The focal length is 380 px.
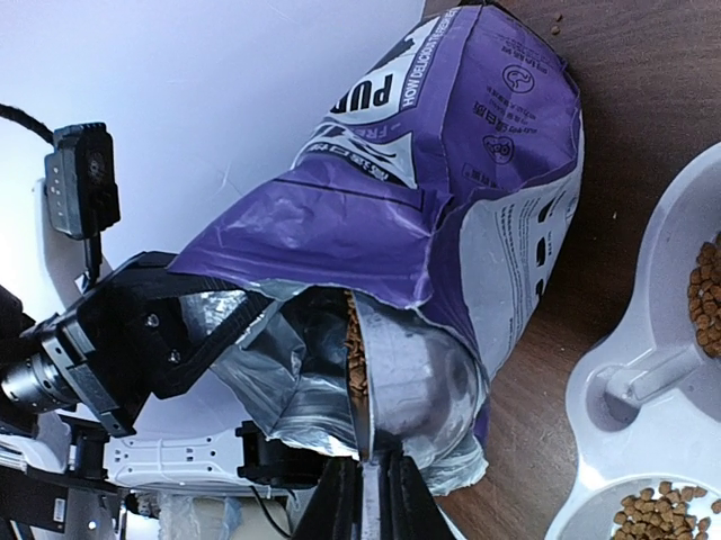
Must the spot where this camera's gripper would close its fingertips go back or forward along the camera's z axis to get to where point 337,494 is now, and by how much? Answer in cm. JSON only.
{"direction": "back", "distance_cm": 2.2}

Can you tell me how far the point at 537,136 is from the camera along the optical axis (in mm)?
187

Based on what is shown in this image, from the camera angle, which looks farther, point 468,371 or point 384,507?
point 468,371

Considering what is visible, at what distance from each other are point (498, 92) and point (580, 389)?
0.553 ft

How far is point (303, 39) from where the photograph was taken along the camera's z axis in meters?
0.510

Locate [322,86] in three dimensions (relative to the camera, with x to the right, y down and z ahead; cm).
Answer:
(-6.6, -27.9, 54.0)

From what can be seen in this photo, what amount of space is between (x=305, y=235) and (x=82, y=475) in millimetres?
475

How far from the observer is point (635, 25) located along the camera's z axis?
0.198 metres

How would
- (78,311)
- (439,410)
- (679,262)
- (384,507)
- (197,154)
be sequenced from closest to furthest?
(384,507) < (439,410) < (78,311) < (679,262) < (197,154)

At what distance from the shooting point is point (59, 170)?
132 mm

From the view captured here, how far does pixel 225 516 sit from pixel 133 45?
0.791 meters

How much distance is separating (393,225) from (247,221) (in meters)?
0.056

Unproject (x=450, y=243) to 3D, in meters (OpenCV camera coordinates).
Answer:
(0.027, -0.008, 0.120)

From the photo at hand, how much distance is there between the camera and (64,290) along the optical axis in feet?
0.478

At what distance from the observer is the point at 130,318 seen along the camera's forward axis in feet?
0.483

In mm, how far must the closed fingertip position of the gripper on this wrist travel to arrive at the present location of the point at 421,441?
16

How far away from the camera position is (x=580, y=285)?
236 mm

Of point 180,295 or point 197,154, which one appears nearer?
point 180,295

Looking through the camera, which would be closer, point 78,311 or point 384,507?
point 384,507

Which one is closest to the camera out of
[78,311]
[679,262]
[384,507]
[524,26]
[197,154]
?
[384,507]

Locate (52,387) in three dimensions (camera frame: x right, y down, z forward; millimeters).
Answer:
(-154, 59, 138)

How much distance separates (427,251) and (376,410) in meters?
0.047

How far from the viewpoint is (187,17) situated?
0.433 m

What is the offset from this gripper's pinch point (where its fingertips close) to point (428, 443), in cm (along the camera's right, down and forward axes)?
(1.6, -0.6, 0.4)

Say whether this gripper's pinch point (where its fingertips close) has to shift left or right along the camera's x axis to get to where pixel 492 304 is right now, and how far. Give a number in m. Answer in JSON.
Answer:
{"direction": "right", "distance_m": 0.048}

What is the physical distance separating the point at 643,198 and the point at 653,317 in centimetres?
9.5

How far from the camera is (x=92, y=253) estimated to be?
0.159 m
